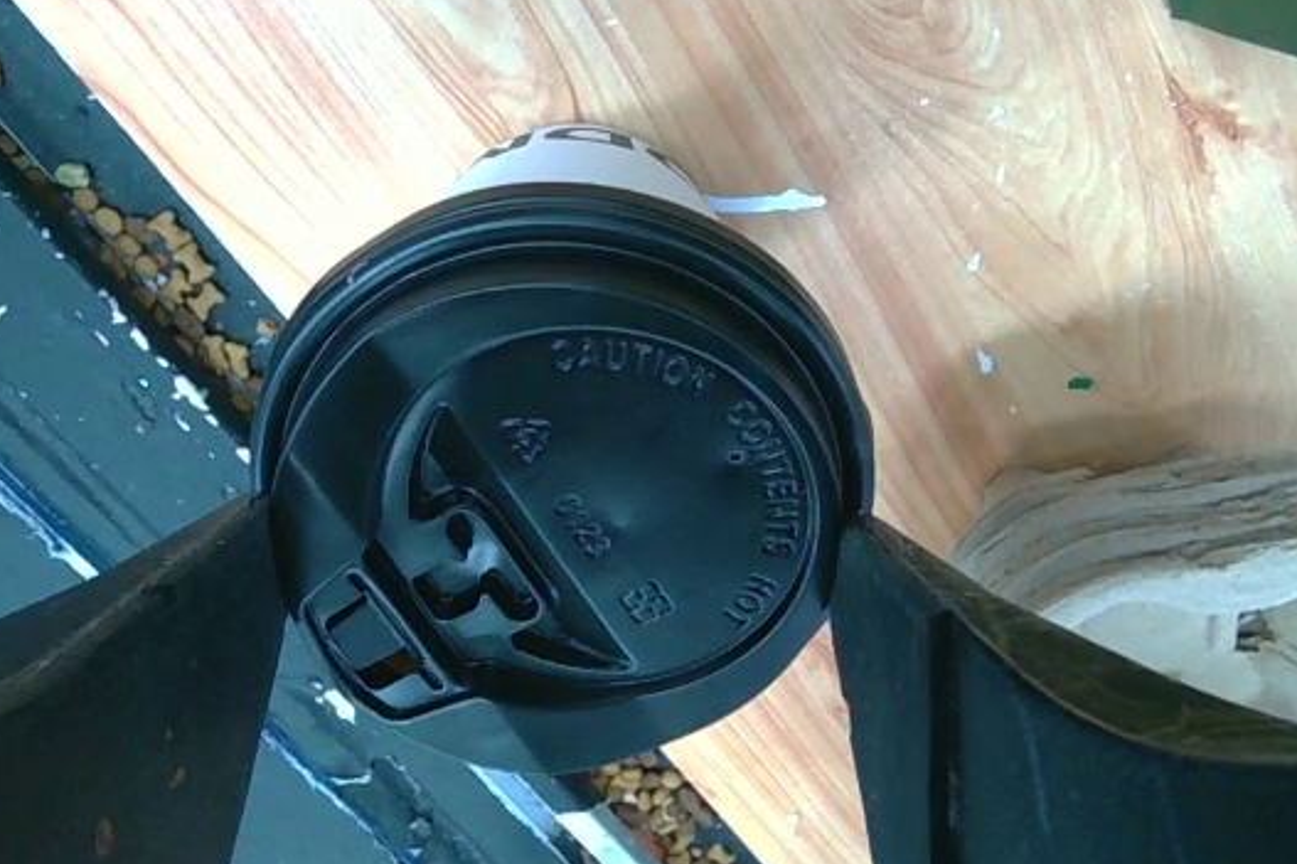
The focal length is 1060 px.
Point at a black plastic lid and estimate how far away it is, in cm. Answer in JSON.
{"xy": [562, 436], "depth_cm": 13.3}
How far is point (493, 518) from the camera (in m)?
0.137
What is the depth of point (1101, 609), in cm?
20.0
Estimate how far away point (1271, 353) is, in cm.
25.5
